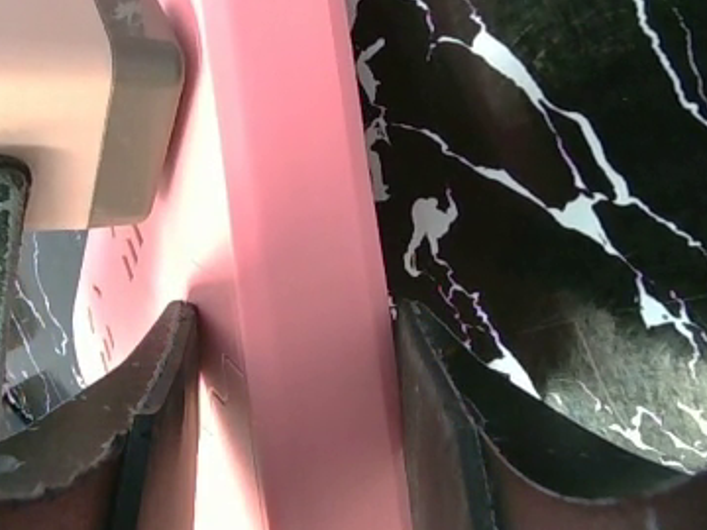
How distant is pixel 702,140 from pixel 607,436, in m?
0.063
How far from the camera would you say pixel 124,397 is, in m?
0.097
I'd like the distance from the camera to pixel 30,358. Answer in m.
0.353
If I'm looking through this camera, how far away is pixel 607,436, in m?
0.155
